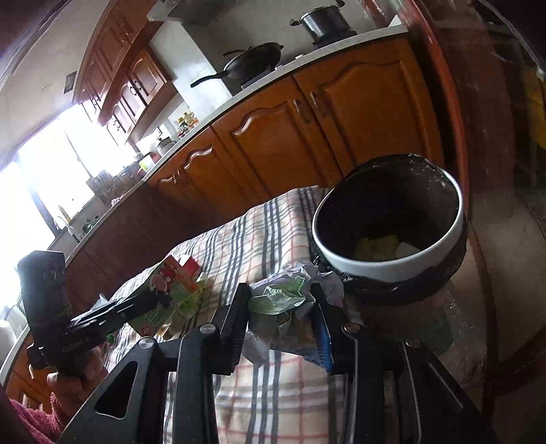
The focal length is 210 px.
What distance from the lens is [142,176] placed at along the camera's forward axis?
1.64 m

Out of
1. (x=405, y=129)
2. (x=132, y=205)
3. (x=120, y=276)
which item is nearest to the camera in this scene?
(x=405, y=129)

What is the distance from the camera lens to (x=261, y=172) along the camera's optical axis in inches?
38.43

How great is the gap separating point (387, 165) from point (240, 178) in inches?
33.99

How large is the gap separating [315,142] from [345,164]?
0.15 metres

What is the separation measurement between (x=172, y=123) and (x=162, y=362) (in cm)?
201.2

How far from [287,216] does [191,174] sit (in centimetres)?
98.1

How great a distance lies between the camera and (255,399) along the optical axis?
0.16 m

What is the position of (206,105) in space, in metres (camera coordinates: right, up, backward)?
(-0.442, 0.798, -1.087)

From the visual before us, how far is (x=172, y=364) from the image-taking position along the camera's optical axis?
63 millimetres

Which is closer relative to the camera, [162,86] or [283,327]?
[283,327]

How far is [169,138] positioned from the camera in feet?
5.12

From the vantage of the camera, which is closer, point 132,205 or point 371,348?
point 371,348

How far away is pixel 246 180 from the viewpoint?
1043mm

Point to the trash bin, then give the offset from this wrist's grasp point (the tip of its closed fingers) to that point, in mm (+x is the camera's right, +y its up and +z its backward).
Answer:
[389,263], offset (99, 9, -38)

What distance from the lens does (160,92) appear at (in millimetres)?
1086

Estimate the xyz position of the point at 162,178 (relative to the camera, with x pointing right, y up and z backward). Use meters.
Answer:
(-0.781, 0.376, -1.255)

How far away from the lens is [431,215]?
26.2cm
